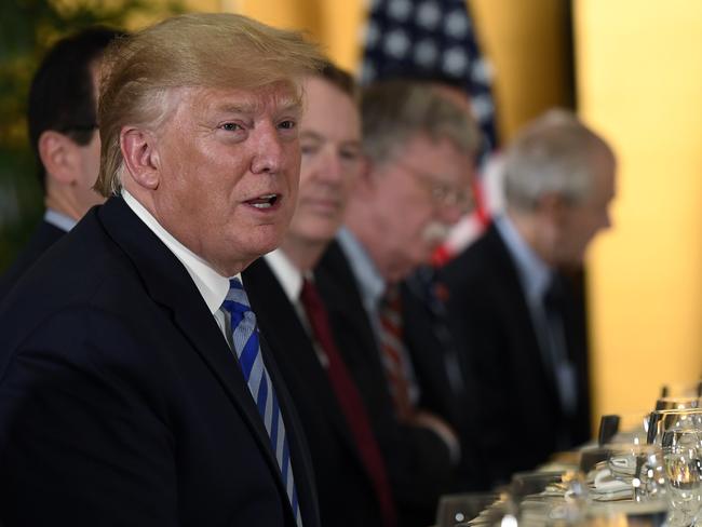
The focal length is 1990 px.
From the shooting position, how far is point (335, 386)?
5318 mm

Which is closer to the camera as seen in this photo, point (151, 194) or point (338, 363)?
point (151, 194)

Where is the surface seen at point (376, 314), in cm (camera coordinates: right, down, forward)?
(9, 18, 685)

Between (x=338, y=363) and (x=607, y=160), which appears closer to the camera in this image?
(x=338, y=363)

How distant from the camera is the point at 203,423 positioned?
307 centimetres

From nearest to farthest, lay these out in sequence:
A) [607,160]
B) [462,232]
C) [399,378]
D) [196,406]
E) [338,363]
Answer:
1. [196,406]
2. [338,363]
3. [399,378]
4. [607,160]
5. [462,232]

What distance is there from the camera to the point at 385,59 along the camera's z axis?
40.3 ft

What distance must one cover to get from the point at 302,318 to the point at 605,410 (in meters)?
7.23

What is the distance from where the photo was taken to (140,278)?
3.18 metres

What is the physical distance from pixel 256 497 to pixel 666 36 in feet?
30.5

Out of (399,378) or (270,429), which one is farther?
(399,378)

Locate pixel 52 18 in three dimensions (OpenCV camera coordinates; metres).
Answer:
(-1.18, -0.97, 7.88)

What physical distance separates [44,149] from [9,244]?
9.92 ft

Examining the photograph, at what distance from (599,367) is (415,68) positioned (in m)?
4.41

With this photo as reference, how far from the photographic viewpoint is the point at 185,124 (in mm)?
3322

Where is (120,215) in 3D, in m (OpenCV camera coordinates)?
(-0.38, -0.08, 3.30)

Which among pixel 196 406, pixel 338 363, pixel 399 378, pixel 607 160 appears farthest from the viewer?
pixel 607 160

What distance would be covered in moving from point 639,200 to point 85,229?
361 inches

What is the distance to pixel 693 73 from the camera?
39.3 feet

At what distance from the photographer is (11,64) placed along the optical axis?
25.7 feet

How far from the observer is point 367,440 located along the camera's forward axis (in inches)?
206

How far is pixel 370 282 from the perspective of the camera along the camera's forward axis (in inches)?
267

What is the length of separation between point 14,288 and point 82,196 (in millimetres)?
1662
